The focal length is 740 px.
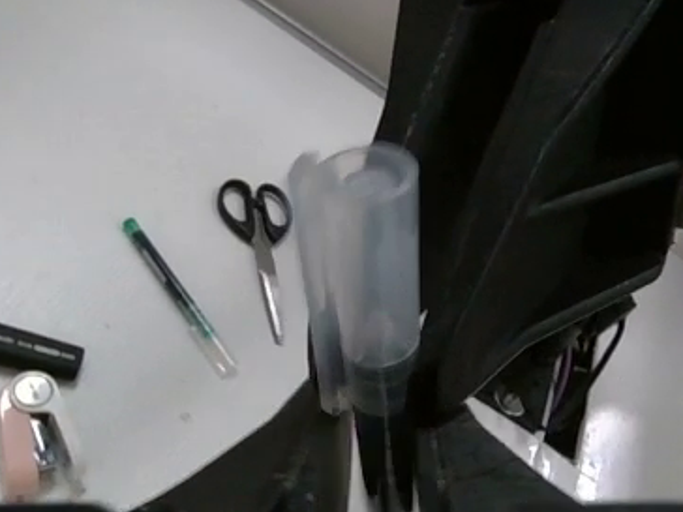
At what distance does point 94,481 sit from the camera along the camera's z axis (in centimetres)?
43.4

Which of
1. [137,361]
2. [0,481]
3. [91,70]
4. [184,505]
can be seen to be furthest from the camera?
[91,70]

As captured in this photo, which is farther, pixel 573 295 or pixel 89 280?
pixel 89 280

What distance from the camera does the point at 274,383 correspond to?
0.528 m

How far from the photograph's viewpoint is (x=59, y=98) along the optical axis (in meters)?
0.618

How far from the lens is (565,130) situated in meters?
0.115

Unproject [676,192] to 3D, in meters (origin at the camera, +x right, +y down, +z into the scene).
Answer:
(0.068, -0.013, 0.143)

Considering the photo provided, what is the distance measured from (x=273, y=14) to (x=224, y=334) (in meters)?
0.443

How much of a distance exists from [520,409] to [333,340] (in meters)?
0.537

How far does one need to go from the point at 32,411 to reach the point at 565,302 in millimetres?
364

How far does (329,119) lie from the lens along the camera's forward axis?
2.487ft

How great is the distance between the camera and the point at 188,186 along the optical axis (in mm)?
616

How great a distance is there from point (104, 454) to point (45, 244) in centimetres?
16.0

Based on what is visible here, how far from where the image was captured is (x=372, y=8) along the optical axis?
84.7 cm

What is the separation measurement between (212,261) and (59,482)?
0.205 m

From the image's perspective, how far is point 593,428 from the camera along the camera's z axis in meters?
0.630

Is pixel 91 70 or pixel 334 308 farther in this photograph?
pixel 91 70

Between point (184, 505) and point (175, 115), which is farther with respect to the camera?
point (175, 115)

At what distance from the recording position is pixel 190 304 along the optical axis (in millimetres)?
536

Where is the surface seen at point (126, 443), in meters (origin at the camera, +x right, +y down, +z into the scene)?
(-0.130, 0.115, 0.456)

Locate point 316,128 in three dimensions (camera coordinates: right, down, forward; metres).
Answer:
(-0.024, -0.125, 0.739)

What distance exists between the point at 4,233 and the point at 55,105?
0.141 m

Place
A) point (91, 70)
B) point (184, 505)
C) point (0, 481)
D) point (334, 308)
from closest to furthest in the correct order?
1. point (184, 505)
2. point (334, 308)
3. point (0, 481)
4. point (91, 70)
